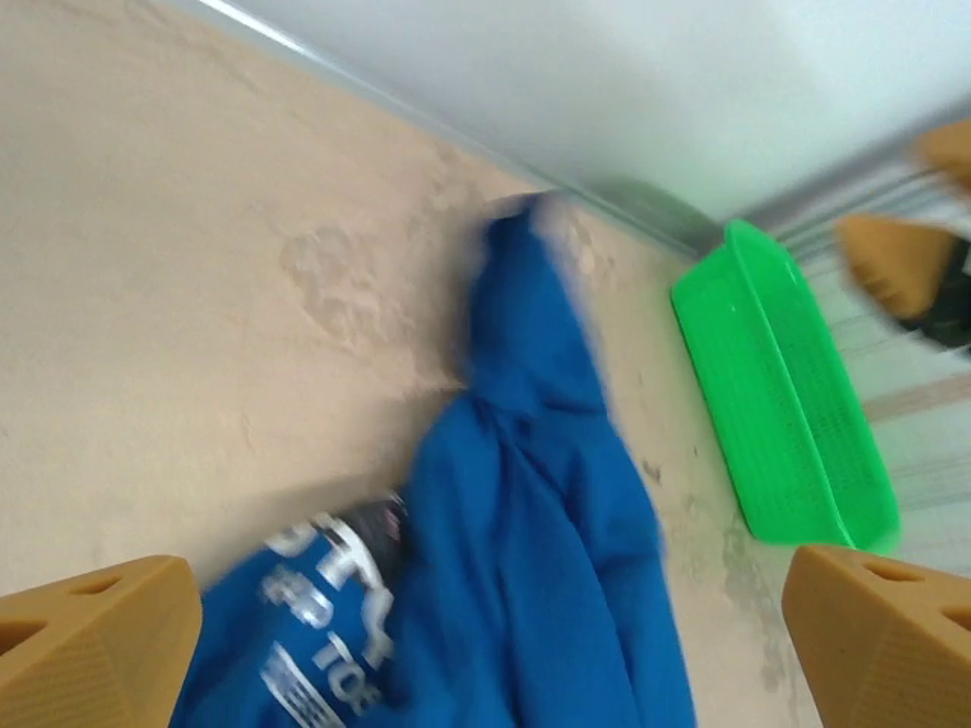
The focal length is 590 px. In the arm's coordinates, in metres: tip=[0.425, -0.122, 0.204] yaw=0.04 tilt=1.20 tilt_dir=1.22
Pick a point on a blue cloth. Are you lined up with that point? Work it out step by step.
Blue cloth: at (531, 621)
Going straight down, the gripper lands at: (115, 662)
Error right in the picture ≈ 0.160 m
Error up in the picture ≈ 0.029 m
Picture right, in the arm's axes = (cos(yaw), sin(yaw)) = (cos(0.04), sin(0.04)) = (0.999, 0.040)
Picture up, in the arm's axes = (-sin(yaw), cos(yaw)) = (-0.040, 0.999)
Move = error right × picture right + error up × picture up = 0.160 × (0.999, 0.040) + 0.029 × (-0.040, 0.999) = (0.159, 0.035) m
Target = tip + move = (0.425, -0.122) + (0.159, 0.035) = (0.584, -0.087) m
Distance to move = √(0.159² + 0.035²) = 0.163 m
Lined up (within 0.02 m)? 0.163 ≥ 0.02, so no
